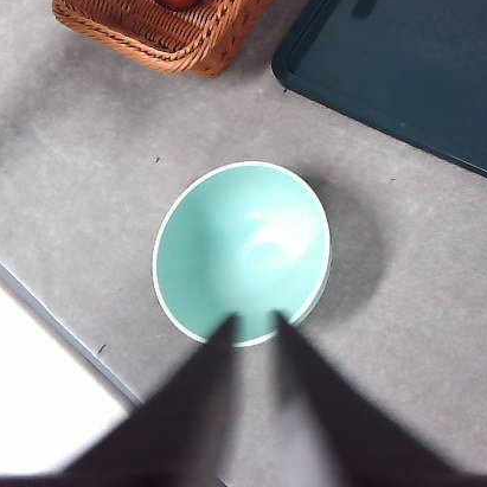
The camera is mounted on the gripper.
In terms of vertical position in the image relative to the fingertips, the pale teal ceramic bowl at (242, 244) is further up.
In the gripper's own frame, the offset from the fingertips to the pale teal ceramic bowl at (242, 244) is 9 millimeters left, 97 millimeters down and 245 millimeters forward.
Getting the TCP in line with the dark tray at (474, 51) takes 154 millimeters right and 34 millimeters up.
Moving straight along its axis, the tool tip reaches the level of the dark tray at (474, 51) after 284 millimeters.
